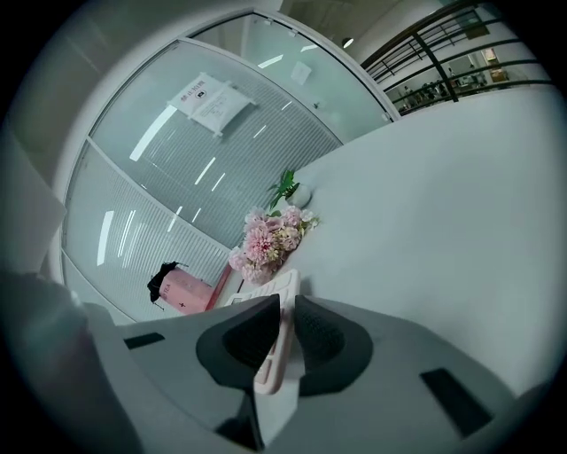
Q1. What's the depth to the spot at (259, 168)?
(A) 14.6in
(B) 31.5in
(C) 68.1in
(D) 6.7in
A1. (B) 31.5in

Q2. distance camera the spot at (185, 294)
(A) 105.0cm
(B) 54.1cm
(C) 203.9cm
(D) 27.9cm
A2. (B) 54.1cm

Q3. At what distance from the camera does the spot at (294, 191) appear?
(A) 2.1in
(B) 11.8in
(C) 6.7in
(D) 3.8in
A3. (B) 11.8in

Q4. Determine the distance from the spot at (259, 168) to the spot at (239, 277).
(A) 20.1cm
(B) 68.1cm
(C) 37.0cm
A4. (B) 68.1cm

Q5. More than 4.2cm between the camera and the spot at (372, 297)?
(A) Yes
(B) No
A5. (A) Yes

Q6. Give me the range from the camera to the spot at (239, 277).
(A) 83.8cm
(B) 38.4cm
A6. (B) 38.4cm

